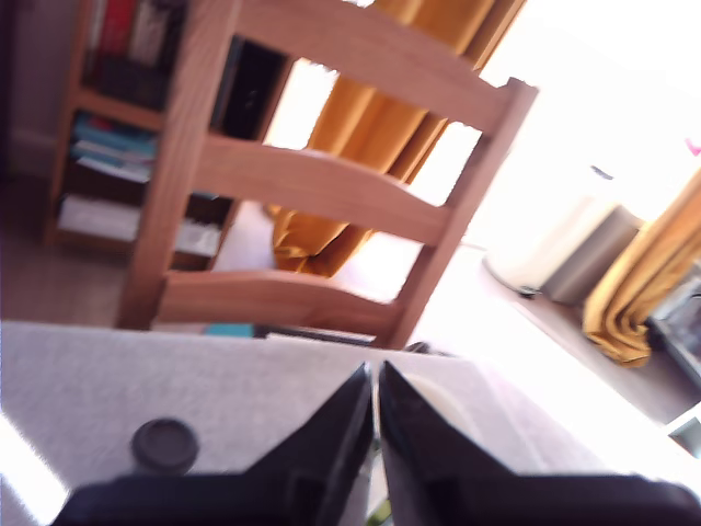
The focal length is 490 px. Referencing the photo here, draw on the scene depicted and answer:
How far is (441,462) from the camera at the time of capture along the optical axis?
8.1 centimetres

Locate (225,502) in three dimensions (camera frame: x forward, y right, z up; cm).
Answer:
(5.5, -1.4, -2.6)

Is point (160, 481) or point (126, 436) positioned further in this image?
point (126, 436)

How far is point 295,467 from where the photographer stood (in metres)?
0.080

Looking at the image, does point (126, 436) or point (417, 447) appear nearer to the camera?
point (417, 447)

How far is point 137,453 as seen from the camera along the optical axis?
0.288 m

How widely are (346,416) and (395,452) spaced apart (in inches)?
0.46

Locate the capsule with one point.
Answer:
(164, 445)

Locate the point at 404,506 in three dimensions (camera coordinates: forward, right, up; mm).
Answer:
(92, 9, -45)

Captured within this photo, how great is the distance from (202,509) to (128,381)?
298 mm

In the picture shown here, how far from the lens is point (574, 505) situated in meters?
0.053

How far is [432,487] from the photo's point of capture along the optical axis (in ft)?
0.233

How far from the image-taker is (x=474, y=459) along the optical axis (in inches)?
3.23

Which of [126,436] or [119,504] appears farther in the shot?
[126,436]

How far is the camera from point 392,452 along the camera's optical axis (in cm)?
10.0

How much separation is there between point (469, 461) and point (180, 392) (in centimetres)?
28.7

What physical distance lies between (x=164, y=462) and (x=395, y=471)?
236mm

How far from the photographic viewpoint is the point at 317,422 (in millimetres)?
97
